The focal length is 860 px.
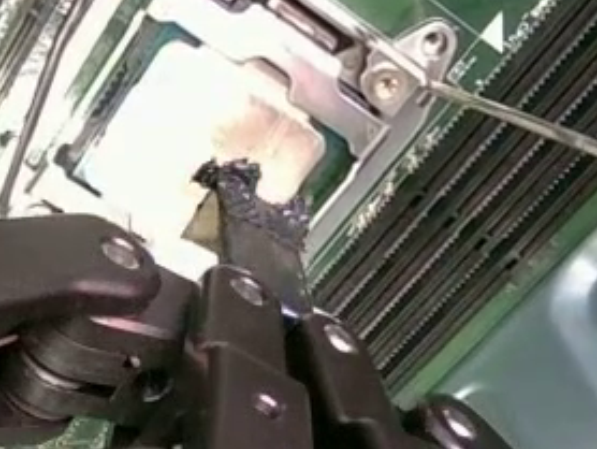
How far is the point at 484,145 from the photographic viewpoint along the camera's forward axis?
0.20m

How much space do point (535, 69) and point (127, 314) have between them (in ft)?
0.40

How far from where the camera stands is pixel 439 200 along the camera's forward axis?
20.8 centimetres

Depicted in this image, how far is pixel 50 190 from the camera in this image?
18.9cm

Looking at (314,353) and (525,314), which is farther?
(525,314)

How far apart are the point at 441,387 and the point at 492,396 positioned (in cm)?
1.8

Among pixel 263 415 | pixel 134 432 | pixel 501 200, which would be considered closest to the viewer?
pixel 263 415

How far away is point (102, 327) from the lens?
0.10 metres

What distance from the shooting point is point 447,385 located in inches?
9.09

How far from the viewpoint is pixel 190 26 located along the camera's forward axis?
17.6 centimetres

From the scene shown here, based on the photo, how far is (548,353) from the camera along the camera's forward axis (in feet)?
0.69

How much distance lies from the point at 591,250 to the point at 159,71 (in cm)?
11.4

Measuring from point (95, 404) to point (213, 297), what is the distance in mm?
21

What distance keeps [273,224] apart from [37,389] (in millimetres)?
65

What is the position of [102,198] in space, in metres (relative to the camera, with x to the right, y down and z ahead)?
(-0.045, -0.006, 0.191)

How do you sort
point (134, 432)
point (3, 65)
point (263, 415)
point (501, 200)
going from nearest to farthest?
point (263, 415) → point (134, 432) → point (3, 65) → point (501, 200)

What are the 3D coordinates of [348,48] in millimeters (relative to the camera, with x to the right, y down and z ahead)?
(10, -37, 189)

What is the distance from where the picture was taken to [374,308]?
0.718 ft

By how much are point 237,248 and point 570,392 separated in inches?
3.79

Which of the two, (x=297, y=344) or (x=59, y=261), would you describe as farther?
(x=297, y=344)

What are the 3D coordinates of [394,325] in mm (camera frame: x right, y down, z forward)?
(24, 26, 222)

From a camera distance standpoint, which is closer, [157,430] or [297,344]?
[157,430]

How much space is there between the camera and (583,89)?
0.651 ft
